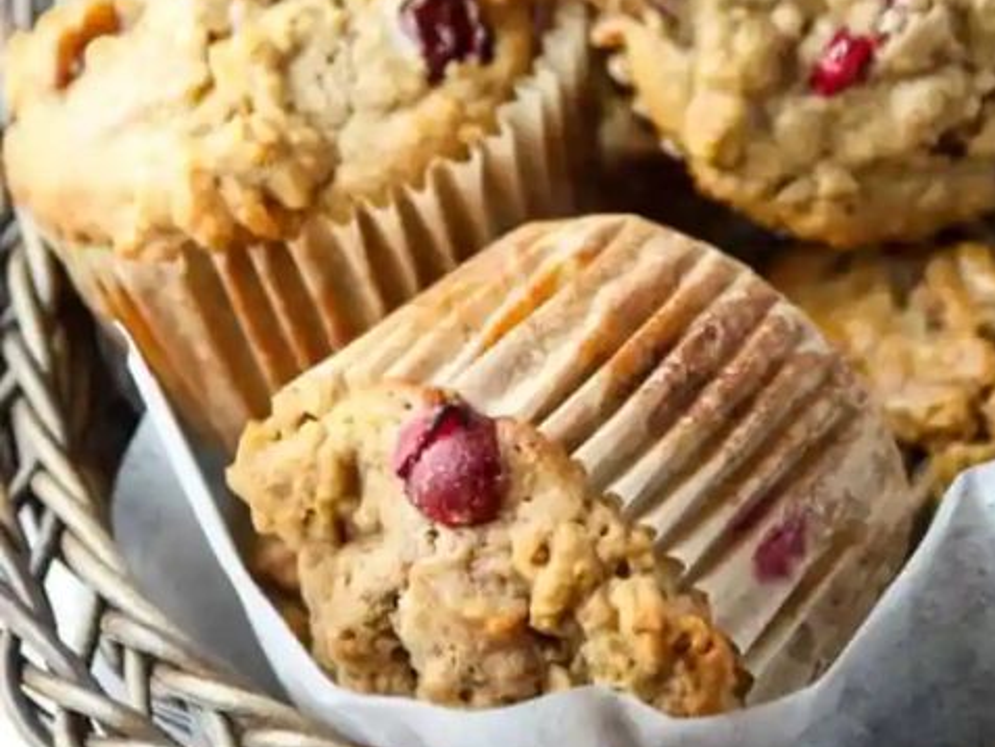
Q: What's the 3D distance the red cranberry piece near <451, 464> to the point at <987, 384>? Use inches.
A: 3.1 in
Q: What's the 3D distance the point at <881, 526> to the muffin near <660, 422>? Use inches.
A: 1.2 in
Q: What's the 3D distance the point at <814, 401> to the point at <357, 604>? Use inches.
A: 2.3 in
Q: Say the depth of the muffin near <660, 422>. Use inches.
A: 15.5 in
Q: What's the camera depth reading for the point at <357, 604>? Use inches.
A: 15.4 in
